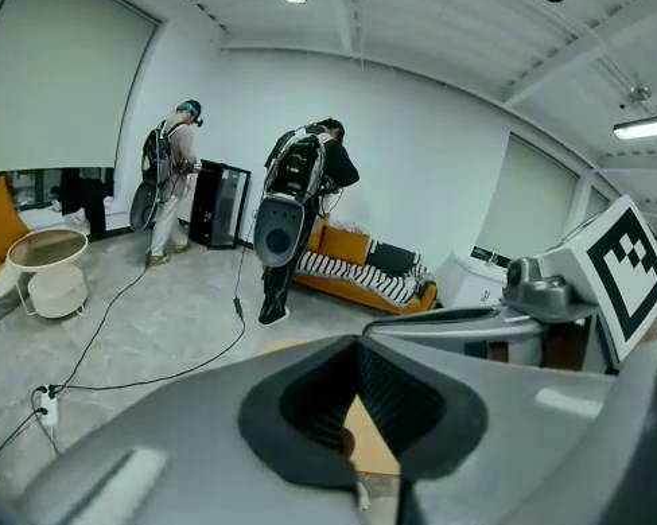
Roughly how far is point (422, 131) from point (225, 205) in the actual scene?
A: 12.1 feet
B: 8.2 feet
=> B
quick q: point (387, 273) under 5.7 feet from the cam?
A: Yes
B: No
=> B
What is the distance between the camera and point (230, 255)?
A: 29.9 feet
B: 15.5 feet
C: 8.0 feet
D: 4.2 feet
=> C
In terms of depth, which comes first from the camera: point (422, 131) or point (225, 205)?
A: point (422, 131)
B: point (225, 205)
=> A
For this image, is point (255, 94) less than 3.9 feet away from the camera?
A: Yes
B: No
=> B
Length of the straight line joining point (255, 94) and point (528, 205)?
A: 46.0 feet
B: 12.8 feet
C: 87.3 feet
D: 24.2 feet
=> B
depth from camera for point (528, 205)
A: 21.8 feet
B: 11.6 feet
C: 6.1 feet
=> C
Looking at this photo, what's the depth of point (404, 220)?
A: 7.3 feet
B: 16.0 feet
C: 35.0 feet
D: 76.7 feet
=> A
